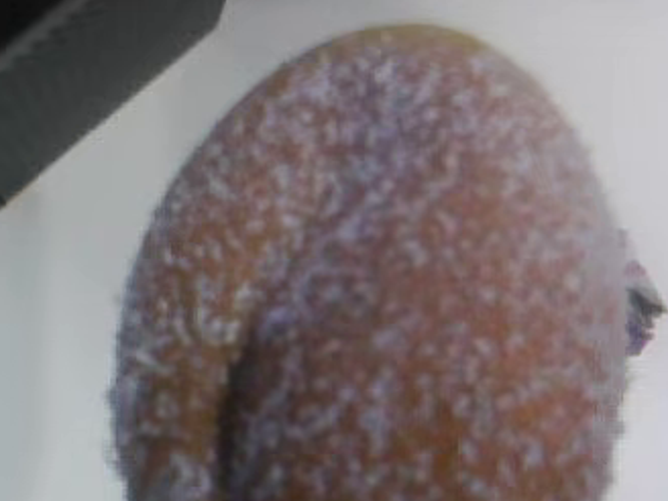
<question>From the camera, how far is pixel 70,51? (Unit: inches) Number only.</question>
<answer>6.2</answer>
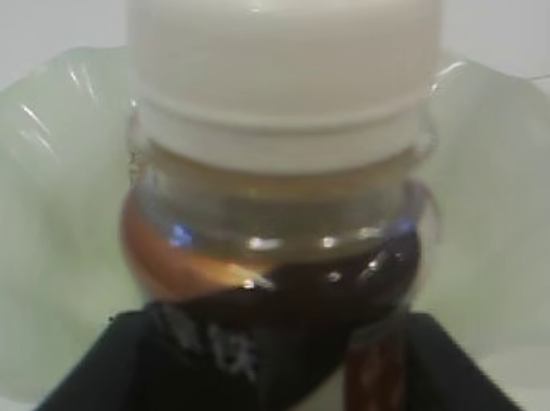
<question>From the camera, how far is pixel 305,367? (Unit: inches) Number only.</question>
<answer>3.3</answer>
